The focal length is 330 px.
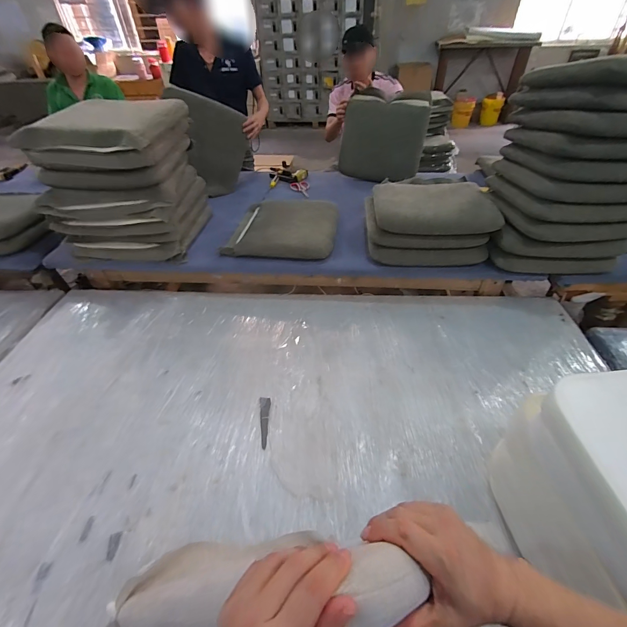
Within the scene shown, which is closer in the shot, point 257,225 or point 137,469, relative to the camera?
point 137,469

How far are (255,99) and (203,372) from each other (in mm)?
1597

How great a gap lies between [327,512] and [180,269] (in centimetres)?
99.3

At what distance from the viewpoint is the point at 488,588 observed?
1.088ft

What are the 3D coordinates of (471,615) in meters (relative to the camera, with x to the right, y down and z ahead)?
(0.151, 0.286, 0.324)

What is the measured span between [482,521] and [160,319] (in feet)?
3.919

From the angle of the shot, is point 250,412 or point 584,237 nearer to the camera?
point 250,412

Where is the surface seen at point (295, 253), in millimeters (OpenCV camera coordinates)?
(-67, -230, 1258)

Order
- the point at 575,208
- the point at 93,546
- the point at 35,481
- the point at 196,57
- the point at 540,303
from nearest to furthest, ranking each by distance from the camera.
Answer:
1. the point at 93,546
2. the point at 35,481
3. the point at 575,208
4. the point at 540,303
5. the point at 196,57

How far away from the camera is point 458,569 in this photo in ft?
1.073

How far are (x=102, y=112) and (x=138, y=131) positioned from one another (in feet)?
0.628

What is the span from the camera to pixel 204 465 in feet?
2.935

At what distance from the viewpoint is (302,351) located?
115.5cm

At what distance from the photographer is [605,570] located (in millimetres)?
479

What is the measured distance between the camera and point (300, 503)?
0.816m

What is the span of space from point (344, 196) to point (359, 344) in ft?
2.764

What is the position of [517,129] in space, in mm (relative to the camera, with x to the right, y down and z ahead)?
(737, -663, 1164)

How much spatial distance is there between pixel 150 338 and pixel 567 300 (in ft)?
5.295

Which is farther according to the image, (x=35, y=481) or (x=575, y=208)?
(x=575, y=208)

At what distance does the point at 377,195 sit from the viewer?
1345 millimetres

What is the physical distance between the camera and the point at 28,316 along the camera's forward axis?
135.5cm

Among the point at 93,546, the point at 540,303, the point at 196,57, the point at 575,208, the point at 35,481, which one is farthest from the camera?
the point at 196,57

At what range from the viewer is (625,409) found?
28.81 inches
